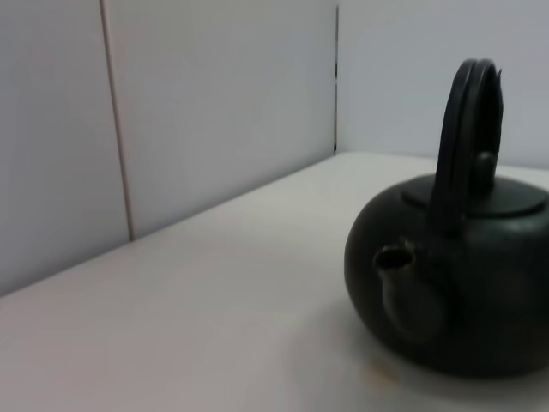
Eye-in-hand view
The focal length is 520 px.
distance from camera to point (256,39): 584 mm
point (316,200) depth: 572 mm
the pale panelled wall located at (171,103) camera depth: 492 mm
